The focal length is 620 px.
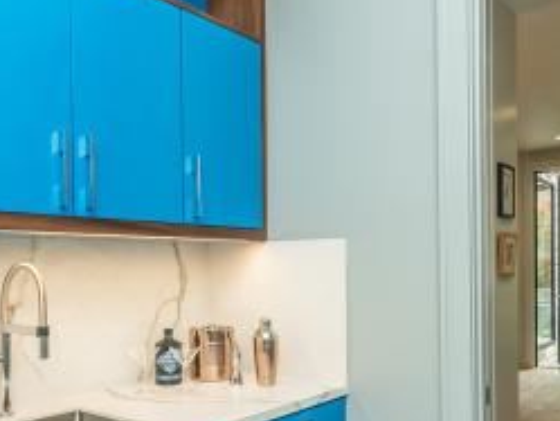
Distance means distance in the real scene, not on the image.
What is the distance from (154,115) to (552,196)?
298 inches

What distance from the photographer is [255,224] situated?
7.55 feet

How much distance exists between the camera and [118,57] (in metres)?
1.84

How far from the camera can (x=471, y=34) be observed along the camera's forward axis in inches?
76.3

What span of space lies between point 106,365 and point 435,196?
1268 millimetres

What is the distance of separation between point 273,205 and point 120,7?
867mm

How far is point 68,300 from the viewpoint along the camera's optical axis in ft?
6.78

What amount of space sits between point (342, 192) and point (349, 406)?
0.74m

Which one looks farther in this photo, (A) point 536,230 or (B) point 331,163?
(A) point 536,230

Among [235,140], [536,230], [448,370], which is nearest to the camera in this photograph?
[448,370]

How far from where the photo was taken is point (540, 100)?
5826mm

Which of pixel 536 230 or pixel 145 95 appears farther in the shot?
pixel 536 230

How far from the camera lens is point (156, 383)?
7.31 ft

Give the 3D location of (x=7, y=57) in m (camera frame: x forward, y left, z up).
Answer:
(1.57, 0.67, 0.37)

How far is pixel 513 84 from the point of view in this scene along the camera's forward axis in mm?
3806

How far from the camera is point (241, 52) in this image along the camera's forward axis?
7.55 ft

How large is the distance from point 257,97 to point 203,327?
35.0 inches

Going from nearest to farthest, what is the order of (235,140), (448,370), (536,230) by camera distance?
(448,370), (235,140), (536,230)

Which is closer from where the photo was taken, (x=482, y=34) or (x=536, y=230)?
(x=482, y=34)

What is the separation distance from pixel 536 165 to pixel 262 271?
6.79 metres

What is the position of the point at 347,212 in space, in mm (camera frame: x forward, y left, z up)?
(2168, -231, -17)

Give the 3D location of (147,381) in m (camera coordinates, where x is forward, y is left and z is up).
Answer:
(2.28, 0.50, -0.65)

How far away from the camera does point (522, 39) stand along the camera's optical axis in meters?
4.36
